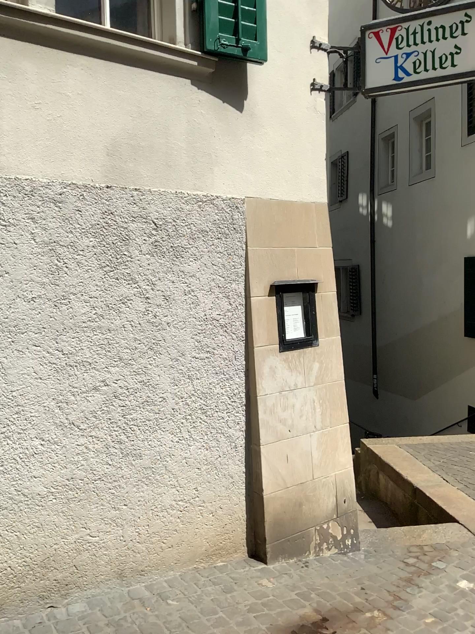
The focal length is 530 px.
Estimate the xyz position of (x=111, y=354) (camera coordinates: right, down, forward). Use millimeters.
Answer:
(-651, 199, 2703)

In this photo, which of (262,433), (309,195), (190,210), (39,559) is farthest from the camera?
(309,195)

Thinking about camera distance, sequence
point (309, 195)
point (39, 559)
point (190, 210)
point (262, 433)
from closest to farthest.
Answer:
1. point (39, 559)
2. point (190, 210)
3. point (262, 433)
4. point (309, 195)

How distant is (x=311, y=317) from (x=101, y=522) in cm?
177

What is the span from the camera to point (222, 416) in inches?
124

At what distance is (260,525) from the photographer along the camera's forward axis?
10.6 feet

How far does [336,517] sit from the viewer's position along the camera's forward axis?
11.7ft

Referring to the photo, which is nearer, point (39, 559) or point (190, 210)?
point (39, 559)

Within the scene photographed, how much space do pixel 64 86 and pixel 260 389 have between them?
193 cm

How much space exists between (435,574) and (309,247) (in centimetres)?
220

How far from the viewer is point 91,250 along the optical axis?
2.60m

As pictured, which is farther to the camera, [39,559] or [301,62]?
[301,62]

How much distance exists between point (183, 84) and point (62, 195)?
949 millimetres

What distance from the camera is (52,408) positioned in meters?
2.53

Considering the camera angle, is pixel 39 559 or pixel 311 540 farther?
pixel 311 540

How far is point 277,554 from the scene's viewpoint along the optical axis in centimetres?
329

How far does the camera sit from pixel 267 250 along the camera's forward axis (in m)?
3.26

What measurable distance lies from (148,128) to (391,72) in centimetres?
161

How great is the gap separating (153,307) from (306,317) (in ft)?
3.66

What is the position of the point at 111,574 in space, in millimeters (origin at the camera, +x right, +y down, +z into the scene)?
(-662, 1349, 2750)

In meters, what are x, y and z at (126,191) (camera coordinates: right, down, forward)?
(-0.57, -0.63, 2.69)

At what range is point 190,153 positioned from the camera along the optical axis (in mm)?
2918

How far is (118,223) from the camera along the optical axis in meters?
2.68
